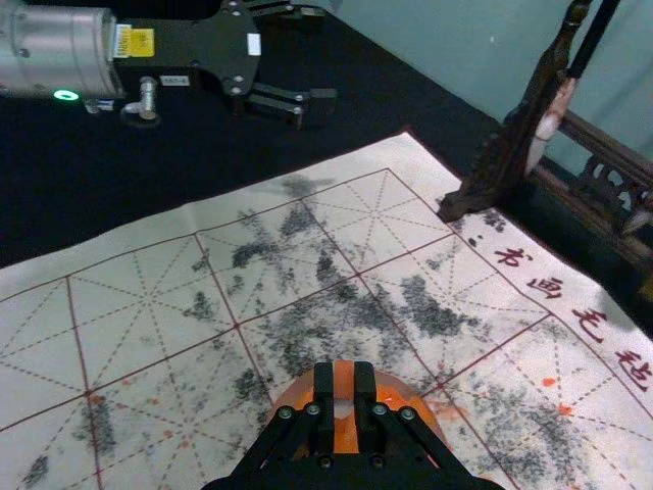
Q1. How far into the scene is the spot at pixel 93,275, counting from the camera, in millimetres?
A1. 304 mm

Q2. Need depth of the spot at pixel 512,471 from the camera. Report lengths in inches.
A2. 8.7 in

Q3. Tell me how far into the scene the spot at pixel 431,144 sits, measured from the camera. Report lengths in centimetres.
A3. 42.5 cm

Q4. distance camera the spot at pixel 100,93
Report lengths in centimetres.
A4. 26.9 cm

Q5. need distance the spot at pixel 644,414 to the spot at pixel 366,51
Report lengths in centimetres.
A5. 52.6 cm

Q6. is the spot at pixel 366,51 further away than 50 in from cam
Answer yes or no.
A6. no

